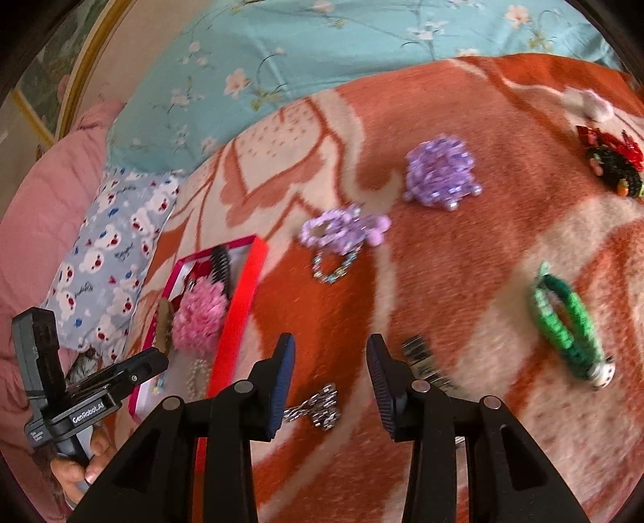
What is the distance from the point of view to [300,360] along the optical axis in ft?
0.734

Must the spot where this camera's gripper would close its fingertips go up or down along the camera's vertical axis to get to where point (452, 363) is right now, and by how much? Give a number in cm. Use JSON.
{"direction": "down", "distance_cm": 2.1}

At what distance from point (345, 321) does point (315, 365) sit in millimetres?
49

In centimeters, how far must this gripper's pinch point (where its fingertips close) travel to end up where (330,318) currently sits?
10.6

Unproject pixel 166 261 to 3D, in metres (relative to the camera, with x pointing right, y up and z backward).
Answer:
(-0.367, 0.032, -0.479)

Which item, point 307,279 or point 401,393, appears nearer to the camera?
point 401,393

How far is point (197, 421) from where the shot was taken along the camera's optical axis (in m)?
0.064

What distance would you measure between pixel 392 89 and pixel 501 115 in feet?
0.581

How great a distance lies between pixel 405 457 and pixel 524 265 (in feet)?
0.507

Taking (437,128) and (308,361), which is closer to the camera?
(308,361)

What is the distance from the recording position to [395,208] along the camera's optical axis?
25.4cm

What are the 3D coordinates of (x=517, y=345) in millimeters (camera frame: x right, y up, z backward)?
(121, -45, -120)

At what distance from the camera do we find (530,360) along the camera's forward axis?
0.358 feet

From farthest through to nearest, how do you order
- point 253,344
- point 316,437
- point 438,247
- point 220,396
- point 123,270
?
point 123,270 > point 253,344 > point 438,247 > point 316,437 > point 220,396

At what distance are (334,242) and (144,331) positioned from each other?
42.5cm

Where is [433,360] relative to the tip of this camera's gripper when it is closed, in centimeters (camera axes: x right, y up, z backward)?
(7.0, -2.0, -1.9)

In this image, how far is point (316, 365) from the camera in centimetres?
21.6

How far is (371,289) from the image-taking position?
0.727ft

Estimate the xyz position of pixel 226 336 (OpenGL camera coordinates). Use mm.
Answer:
(-103, -62, -233)

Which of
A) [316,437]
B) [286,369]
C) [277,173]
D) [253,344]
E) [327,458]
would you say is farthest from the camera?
[277,173]

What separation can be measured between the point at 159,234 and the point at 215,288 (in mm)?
462

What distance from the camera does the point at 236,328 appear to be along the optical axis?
0.818ft

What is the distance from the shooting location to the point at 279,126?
394 mm

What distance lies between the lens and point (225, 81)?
1.147 ft

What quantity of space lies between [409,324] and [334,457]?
0.117m

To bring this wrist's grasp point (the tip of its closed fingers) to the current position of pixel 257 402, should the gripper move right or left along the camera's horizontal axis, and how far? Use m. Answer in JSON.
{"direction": "left", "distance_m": 0.025}

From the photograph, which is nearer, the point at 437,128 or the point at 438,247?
the point at 438,247
